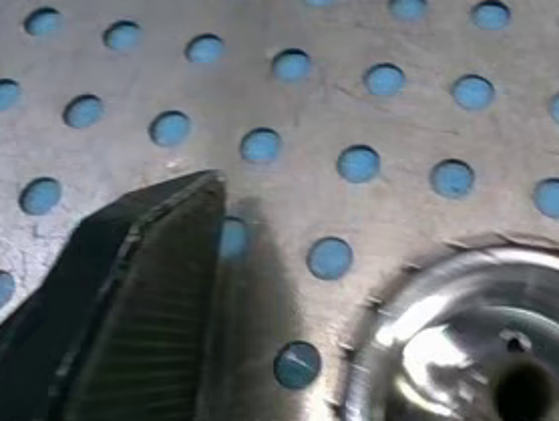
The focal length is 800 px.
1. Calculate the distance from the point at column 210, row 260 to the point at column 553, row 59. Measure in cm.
about 6.1 cm
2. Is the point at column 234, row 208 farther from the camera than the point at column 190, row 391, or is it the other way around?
the point at column 234, row 208
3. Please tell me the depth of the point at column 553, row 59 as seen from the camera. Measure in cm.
about 11.6 cm
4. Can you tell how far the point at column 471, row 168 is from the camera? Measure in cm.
about 11.1 cm
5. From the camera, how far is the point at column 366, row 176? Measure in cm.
about 11.3 cm
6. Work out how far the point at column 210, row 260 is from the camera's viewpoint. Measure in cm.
about 9.6 cm
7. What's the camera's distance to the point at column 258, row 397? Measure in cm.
about 10.3 cm
